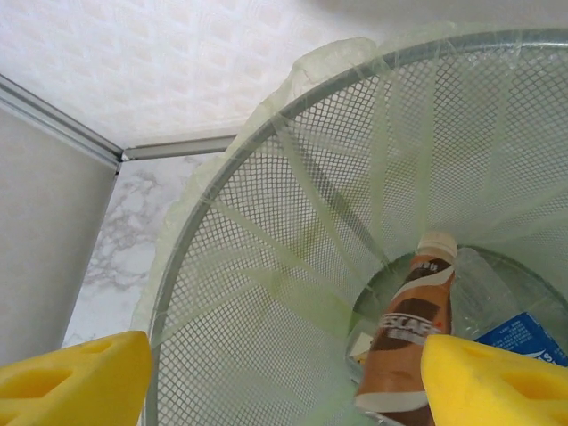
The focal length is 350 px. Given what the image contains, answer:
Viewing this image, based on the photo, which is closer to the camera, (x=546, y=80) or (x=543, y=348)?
(x=546, y=80)

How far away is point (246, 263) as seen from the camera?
219 millimetres

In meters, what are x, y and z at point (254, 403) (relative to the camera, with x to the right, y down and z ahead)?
(-0.018, 0.118, 0.215)

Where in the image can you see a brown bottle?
(405, 342)

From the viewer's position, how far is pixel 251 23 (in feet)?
1.234

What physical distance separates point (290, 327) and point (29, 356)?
613mm

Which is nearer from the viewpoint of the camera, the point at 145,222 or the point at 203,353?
the point at 203,353

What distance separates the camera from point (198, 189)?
0.187 metres

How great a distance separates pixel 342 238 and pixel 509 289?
0.621 ft

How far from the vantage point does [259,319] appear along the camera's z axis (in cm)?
24.1

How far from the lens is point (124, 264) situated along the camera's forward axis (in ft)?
2.006

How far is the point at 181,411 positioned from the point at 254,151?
0.135m

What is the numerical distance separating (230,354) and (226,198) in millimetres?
96

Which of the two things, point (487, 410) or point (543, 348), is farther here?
point (543, 348)

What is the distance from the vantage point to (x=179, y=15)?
38.3 cm

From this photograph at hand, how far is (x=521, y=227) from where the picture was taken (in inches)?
10.23

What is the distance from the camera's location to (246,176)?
0.193 meters

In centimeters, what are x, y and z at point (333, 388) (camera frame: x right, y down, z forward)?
(4.4, 15.6, 31.0)

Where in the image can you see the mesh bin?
(267, 266)
